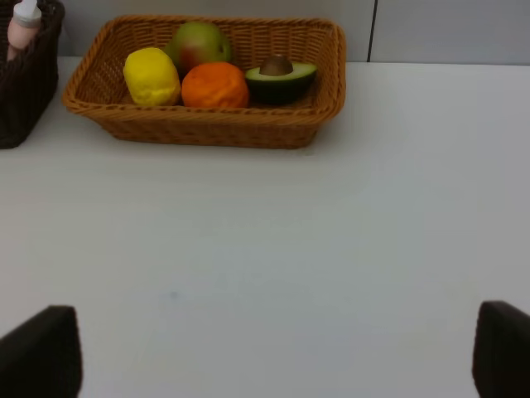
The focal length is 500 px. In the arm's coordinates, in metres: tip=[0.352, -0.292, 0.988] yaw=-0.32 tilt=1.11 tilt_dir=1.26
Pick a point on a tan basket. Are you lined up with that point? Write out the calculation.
Tan basket: at (208, 128)
Spot straight below the gripper: below the picture
Gap right in the picture ≈ -0.066 m
Gap up in the picture ≈ 0.353 m
Picture right, in the arm's axes = (cos(yaw), sin(yaw)) = (cos(-0.32), sin(-0.32)) = (0.949, -0.315)
Picture up, in the arm's axes = (-sin(yaw), cos(yaw)) = (0.315, 0.949)
Move = gap right * picture right + gap up * picture up = -0.066 * (0.949, -0.315) + 0.353 * (0.315, 0.949) = (0.049, 0.356) m
Target = tip + move = (0.352, -0.292) + (0.049, 0.356) = (0.401, 0.064) m
Distance to move = sqrt(0.049^2 + 0.356^2) = 0.359 m
Lined up (within 0.02 m)? 0.359 >= 0.02, so no
